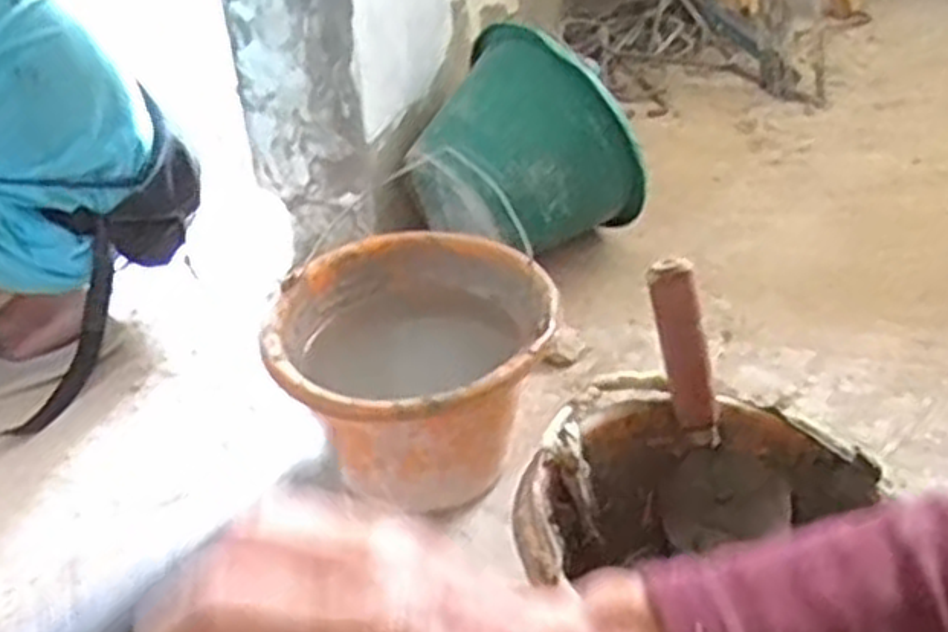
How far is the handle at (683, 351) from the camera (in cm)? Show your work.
Opposite edges: (666, 259), (702, 446)
True span ≈ 13.1 cm
Span in pixels = sqrt((702 - 666)^2 + (446 - 259)^2) = 190 px
Focal length ≈ 1030 px
Depth = focal length * true span / span in pixels = 1030 * 13.1 / 190 = 71.0 cm
